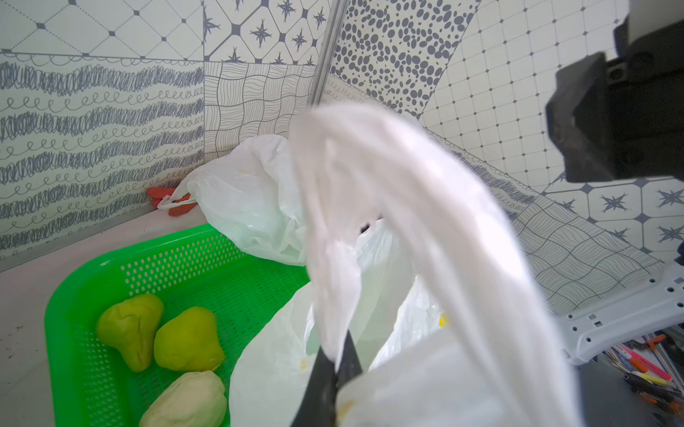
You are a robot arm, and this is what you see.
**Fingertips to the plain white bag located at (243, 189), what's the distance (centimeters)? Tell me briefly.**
Distance is 39.7 cm.

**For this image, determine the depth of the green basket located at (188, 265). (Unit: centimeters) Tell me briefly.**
It's about 39.4 cm away.

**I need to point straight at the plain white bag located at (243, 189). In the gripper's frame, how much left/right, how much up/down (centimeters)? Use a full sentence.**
The gripper should go 17.2 cm to the left and 8.4 cm down.

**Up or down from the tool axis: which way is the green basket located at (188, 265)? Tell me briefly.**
It's down.

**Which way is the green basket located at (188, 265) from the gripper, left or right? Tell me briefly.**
left

